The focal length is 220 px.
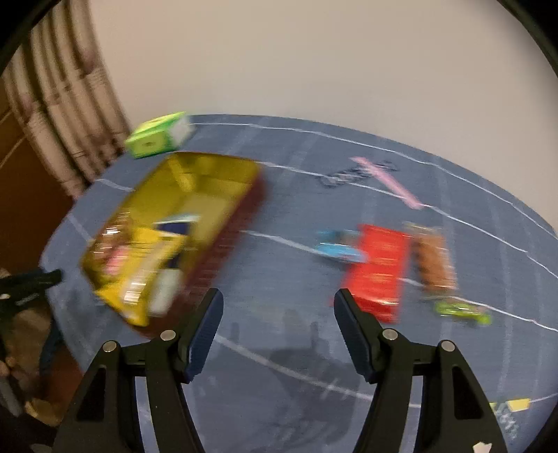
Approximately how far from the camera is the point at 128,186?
35.0 centimetres

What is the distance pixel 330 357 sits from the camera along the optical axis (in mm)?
168

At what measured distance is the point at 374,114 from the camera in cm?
33.5

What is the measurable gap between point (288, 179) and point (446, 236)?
0.241 meters

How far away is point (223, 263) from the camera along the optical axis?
22.7cm

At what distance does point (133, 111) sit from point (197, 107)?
1.308 ft

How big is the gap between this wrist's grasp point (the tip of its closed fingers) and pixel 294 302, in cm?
8.0

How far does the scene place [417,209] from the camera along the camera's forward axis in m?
0.250

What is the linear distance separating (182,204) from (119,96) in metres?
0.782

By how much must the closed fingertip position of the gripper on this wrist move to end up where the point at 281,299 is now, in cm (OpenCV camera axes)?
(0.3, 2.5, 7.7)

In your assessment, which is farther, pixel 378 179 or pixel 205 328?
pixel 378 179

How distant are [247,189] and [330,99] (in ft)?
0.948

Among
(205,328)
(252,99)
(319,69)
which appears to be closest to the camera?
(205,328)

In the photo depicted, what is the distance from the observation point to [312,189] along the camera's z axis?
288 millimetres

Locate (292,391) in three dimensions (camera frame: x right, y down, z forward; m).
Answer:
(0.013, 0.136, 0.153)

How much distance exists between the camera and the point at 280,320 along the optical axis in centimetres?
19.4

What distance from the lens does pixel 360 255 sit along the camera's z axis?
7.75 inches

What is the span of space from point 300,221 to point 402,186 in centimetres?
17.0

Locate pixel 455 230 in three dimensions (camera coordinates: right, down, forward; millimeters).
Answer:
(248, -9, 225)

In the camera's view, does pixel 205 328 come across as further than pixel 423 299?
No

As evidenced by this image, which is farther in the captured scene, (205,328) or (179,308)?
(179,308)

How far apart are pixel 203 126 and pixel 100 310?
1.476 ft

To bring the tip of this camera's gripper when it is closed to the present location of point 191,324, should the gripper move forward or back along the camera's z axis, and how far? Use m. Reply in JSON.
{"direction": "back", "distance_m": 0.050}

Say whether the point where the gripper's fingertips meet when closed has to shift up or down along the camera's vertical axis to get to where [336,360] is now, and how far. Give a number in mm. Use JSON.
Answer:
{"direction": "down", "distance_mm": 75}

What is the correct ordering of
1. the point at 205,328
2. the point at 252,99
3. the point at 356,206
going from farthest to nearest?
the point at 252,99
the point at 356,206
the point at 205,328

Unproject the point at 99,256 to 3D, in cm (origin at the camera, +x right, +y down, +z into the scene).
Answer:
(-22.8, 2.5, 20.4)

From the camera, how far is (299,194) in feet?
0.934
